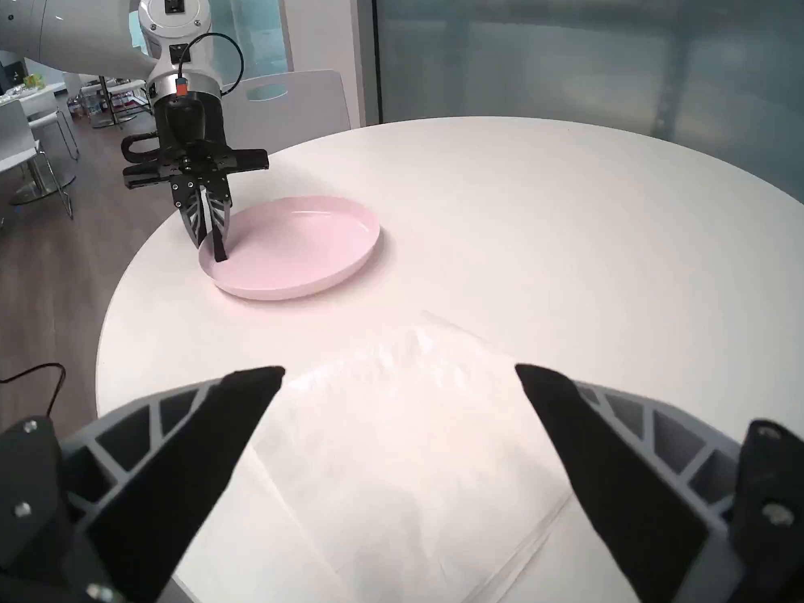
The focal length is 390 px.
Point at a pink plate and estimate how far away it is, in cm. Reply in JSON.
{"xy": [294, 245], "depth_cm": 42.3}
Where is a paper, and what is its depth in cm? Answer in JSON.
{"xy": [410, 456], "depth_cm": 22.3}
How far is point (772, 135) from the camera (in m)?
0.607
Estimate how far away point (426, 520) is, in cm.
19.1
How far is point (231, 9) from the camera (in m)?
2.106
